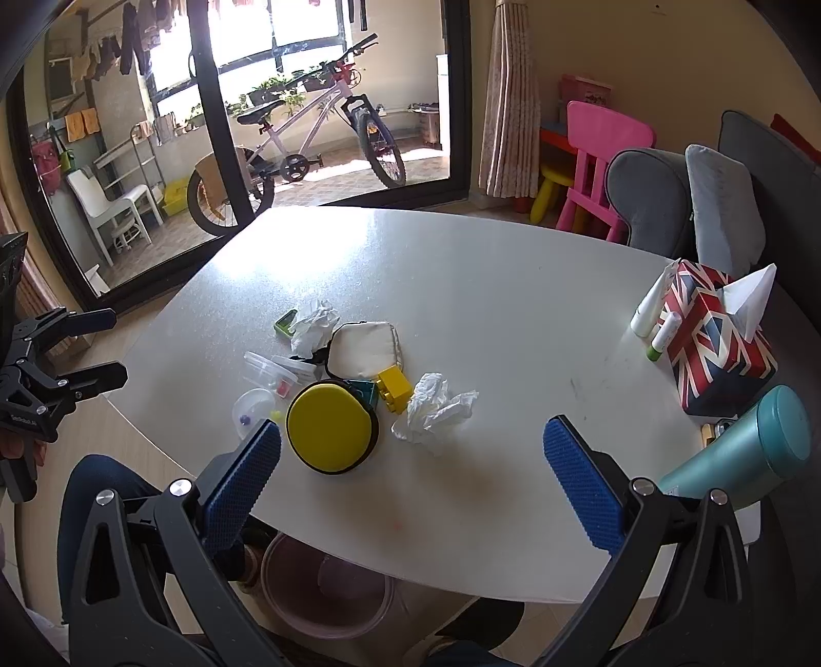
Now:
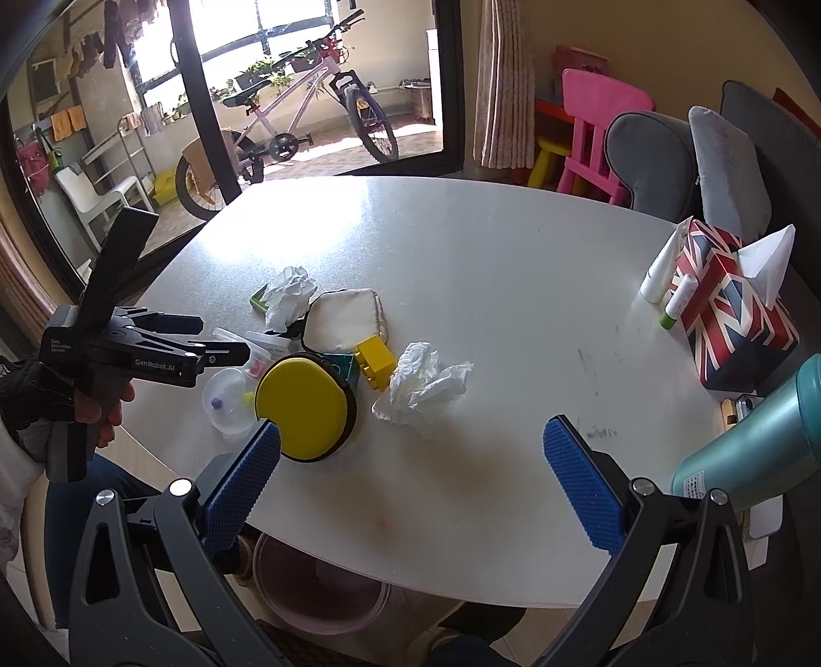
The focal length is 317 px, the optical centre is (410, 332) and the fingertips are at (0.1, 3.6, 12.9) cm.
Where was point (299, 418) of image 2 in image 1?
[327, 437]
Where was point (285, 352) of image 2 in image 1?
[312, 377]
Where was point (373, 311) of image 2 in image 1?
[390, 342]
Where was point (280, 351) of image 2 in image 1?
[306, 375]
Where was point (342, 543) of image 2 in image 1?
[362, 544]
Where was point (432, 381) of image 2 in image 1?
[443, 407]
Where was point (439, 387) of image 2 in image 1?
[450, 412]
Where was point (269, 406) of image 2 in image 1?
[299, 425]
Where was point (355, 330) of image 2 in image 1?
[375, 359]
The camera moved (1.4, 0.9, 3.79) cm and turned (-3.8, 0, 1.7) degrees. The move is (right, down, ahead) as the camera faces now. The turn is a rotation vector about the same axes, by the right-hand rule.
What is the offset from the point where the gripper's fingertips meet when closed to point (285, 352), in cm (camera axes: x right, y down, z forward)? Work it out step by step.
Same point in image 1: (312, 377)
Lens distortion: too large to triangulate
Estimated depth: about 27.6 cm
Right of the camera: about -11.6 cm
Down from the camera: about 1.8 cm
Offset = (right, down, depth) - fingertips = (-11.6, 1.8, 27.6) - (0.1, 3.6, 12.9) = (-11.7, -1.8, 14.7) cm
Between the fingers? no
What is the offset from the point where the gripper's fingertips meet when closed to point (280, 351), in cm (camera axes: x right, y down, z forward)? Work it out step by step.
Same point in image 1: (306, 375)
Lens distortion: too large to triangulate
Estimated depth: about 27.8 cm
Right of the camera: about -12.2 cm
Down from the camera: about 1.8 cm
Offset = (right, down, depth) - fingertips = (-12.2, 1.8, 27.8) - (0.1, 3.6, 12.9) = (-12.3, -1.8, 14.9) cm
Between the fingers? no
